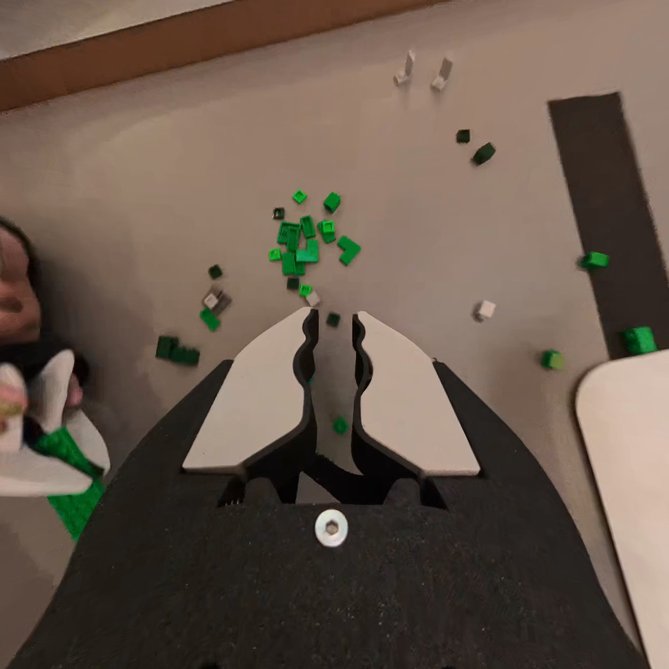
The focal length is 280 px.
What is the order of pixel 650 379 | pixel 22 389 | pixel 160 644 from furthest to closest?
pixel 650 379 → pixel 22 389 → pixel 160 644

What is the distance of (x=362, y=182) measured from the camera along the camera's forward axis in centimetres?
20.8

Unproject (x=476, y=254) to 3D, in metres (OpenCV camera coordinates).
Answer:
(0.100, -0.056, 0.198)

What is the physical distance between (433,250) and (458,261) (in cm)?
1.9

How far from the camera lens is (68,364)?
16.6 cm

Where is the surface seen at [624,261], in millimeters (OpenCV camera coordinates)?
(196, -49, 189)

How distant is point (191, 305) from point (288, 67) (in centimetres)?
20.0

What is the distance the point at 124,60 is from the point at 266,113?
0.379 ft

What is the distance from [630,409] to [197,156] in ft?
1.16

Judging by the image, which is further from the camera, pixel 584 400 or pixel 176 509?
pixel 584 400

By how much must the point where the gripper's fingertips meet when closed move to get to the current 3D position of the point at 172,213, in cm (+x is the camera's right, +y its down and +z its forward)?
(-12.6, -8.4, 7.5)

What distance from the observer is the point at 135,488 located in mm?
58

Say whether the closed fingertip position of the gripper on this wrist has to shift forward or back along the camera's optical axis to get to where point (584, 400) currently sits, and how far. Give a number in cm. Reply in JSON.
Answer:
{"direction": "forward", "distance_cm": 3.8}

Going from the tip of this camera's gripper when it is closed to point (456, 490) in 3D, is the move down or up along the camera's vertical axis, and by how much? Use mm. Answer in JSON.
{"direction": "down", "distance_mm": 42}

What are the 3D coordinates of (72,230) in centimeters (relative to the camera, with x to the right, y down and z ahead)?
(-20.9, -8.3, 22.4)

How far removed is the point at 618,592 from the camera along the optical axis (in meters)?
0.18

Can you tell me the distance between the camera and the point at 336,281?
0.671ft

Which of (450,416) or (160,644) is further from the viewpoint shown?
(450,416)

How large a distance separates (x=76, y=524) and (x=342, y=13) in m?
0.39

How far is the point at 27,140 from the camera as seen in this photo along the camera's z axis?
23.2 centimetres

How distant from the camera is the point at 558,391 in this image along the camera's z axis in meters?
0.19

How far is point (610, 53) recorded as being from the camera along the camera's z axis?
0.656 feet

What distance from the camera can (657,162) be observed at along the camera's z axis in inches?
7.56

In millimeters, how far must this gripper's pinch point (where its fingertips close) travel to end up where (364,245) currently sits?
85

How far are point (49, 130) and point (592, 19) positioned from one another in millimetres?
426

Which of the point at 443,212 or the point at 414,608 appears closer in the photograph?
the point at 414,608

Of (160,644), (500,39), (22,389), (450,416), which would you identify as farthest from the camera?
(500,39)
